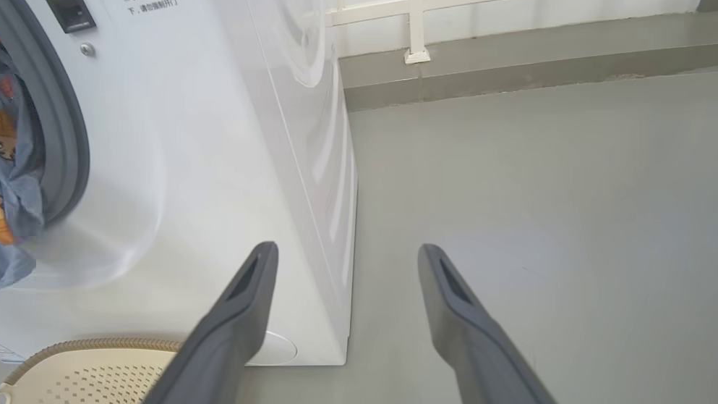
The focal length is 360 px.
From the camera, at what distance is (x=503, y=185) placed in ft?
1.979

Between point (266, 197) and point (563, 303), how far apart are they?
1.287ft

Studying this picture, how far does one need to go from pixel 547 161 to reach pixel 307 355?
0.509 meters

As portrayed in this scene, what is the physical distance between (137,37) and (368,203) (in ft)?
1.585

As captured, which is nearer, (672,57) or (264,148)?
(264,148)

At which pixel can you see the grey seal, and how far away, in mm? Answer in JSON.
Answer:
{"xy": [69, 145], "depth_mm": 227}

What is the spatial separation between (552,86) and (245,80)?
79.4 centimetres

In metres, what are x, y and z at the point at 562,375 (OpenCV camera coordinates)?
(0.215, 0.183, 0.387)

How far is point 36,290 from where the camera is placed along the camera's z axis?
13.05 inches

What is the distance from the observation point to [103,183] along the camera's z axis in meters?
0.253

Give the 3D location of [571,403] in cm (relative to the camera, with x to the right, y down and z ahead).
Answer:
(21.3, 20.2, 36.5)

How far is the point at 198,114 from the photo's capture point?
196mm

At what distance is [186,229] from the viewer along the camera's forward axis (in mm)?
260

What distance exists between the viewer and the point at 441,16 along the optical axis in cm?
83.2

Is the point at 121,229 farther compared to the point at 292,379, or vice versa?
the point at 292,379

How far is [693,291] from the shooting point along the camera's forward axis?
42.7cm

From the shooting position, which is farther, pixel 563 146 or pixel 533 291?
pixel 563 146

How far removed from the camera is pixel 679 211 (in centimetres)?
51.2
